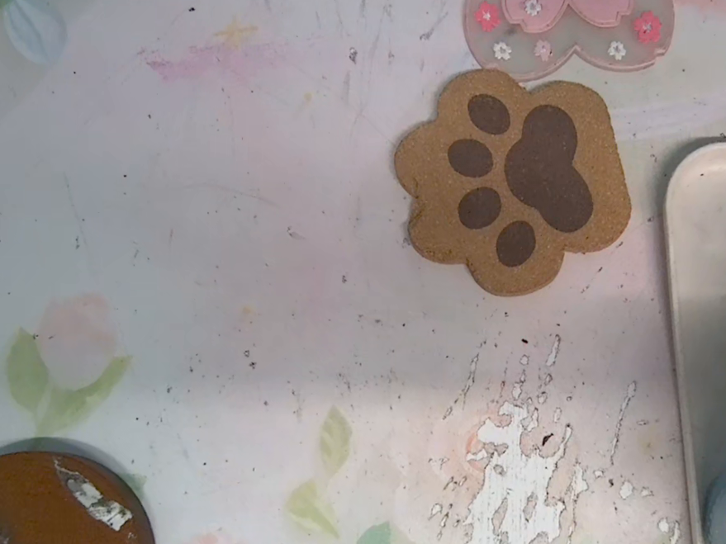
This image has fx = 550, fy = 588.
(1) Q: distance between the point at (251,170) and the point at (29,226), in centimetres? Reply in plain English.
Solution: Straight-line distance, the point at (251,170) to the point at (29,226): 11.2 cm.
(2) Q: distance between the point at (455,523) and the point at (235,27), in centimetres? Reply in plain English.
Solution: Straight-line distance, the point at (455,523) to the point at (235,27): 27.6 cm.
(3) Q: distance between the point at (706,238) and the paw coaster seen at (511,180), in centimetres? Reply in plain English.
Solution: Straight-line distance, the point at (706,238) to the paw coaster seen at (511,180): 11.1 cm.
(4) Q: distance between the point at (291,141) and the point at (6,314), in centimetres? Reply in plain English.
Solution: Straight-line distance, the point at (291,141) to the point at (6,314): 16.1 cm.
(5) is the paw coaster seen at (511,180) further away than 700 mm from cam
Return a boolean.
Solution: False
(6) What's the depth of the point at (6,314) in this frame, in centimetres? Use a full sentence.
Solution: Looking through the camera, the point at (6,314) is about 33.3 cm away.
